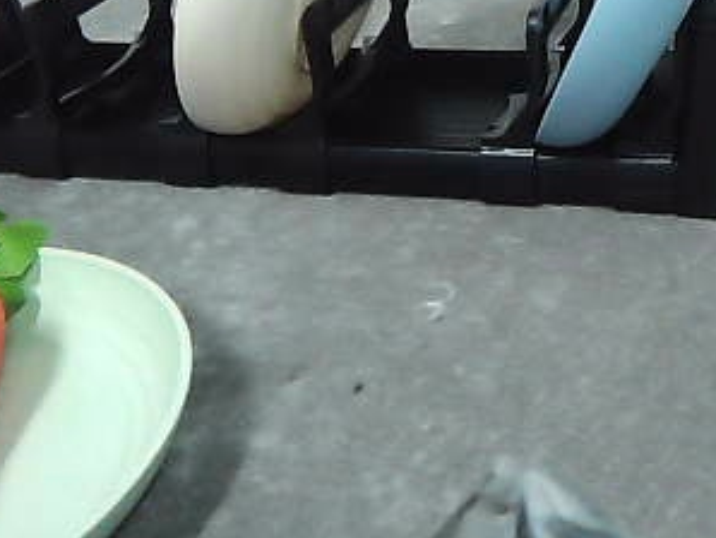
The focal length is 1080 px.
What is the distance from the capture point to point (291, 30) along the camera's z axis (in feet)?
1.39

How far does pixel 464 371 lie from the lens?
13.66 inches

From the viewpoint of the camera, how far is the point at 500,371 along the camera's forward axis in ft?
1.13

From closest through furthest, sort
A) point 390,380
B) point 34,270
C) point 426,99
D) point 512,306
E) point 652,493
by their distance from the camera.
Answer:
point 652,493
point 390,380
point 512,306
point 34,270
point 426,99

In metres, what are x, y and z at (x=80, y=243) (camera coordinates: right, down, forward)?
(-0.110, -0.010, 0.460)

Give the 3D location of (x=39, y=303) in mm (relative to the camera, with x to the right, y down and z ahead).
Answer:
(-108, 12, 397)

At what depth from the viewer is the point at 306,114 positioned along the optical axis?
46.5cm

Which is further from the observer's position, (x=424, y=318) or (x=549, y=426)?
(x=424, y=318)

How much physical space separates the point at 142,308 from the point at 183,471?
0.06 metres

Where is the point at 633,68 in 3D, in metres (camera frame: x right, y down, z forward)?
(0.094, -0.069, 0.364)

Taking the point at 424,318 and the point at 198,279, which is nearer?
the point at 424,318

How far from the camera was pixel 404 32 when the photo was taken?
531 millimetres

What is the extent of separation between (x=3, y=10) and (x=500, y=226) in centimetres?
27.4

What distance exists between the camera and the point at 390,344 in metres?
0.37

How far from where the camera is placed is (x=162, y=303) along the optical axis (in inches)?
14.08

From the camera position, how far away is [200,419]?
351 millimetres

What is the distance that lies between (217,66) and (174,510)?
0.17m

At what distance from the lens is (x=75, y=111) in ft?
1.70

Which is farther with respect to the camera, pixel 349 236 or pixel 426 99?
pixel 426 99

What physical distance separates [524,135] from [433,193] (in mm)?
45

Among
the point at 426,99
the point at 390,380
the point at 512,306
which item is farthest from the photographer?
the point at 426,99

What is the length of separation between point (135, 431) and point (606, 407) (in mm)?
142

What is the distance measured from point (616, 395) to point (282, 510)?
0.10 m
